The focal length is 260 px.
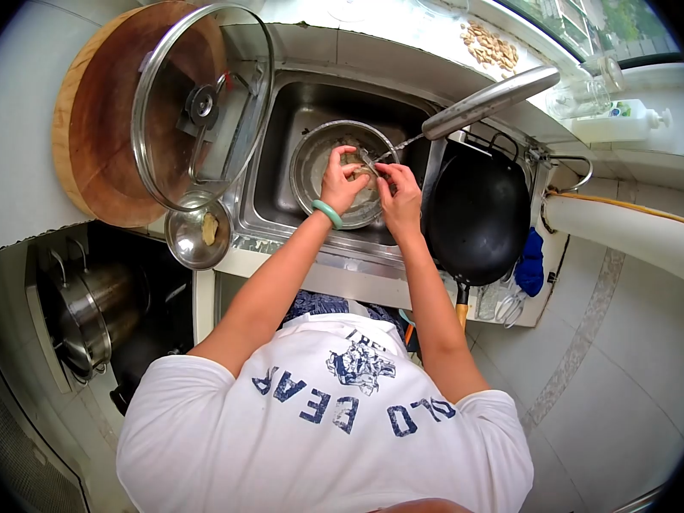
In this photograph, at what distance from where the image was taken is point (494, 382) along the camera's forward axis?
78.0 centimetres

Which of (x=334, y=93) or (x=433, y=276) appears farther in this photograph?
(x=334, y=93)

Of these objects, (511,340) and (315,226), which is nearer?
(315,226)

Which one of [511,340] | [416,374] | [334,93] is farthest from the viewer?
[511,340]

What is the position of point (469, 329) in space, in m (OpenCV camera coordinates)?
(0.619, 0.352, 1.133)

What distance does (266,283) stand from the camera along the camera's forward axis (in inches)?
15.06

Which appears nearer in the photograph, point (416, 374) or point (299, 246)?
point (416, 374)

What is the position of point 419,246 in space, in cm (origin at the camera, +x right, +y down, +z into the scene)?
(13.0, -1.7, 42.7)

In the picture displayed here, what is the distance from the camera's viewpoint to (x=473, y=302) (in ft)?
2.112

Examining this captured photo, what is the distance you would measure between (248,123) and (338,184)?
26.8 centimetres

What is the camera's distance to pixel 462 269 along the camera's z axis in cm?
60.9

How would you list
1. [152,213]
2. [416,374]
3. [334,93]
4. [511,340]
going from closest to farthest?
[416,374] → [152,213] → [334,93] → [511,340]

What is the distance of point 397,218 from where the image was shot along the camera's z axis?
428mm

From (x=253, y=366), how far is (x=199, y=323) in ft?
1.602

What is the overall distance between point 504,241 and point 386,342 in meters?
0.468

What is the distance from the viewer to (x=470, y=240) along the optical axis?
0.629 meters

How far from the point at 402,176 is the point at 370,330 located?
0.847ft

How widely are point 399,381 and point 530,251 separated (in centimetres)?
56.1

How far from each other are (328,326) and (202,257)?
317mm

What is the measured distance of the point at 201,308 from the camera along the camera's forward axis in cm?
62.0

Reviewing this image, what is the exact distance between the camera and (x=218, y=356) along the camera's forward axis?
26.1cm

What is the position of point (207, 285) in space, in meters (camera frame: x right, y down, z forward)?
(-0.343, 0.074, 0.602)

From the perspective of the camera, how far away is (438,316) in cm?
40.8
